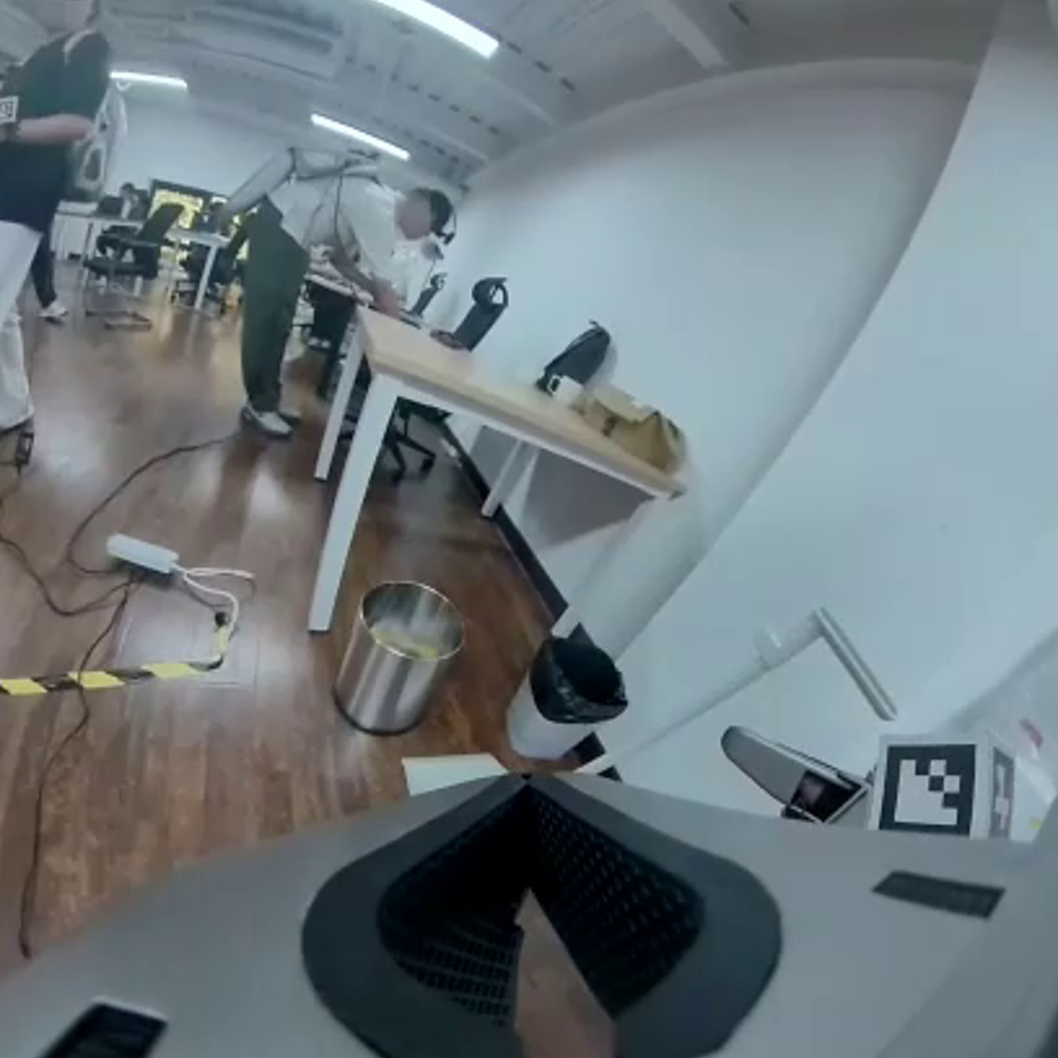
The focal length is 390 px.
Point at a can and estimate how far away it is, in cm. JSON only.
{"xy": [395, 654], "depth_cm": 74.0}
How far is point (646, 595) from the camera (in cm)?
131.0
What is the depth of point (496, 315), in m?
1.740
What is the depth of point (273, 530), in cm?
121.6
